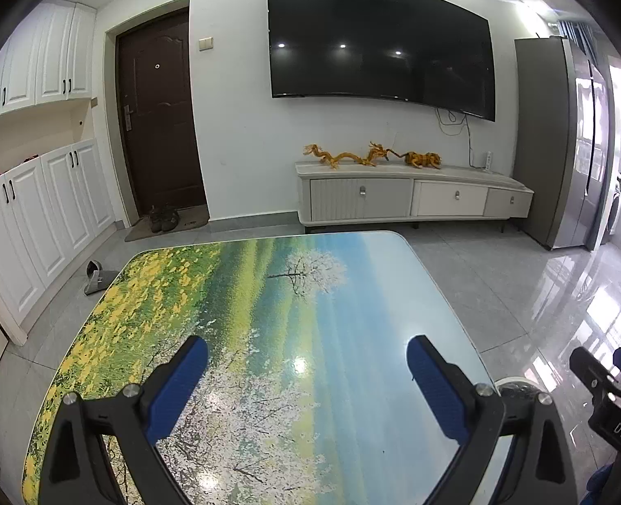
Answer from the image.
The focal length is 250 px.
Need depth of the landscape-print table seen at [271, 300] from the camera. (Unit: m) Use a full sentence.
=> The distance from the camera to the landscape-print table seen at [271, 300] is 0.341 metres.
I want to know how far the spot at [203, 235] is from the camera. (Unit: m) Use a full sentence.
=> The photo places the spot at [203, 235] at a depth of 1.612 metres.
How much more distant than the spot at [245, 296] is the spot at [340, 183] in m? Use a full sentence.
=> Relative to the camera, the spot at [340, 183] is deeper than the spot at [245, 296] by 0.900 metres.
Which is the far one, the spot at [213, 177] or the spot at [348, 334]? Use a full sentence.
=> Comparing the spot at [213, 177] with the spot at [348, 334], the object at greater depth is the spot at [213, 177].
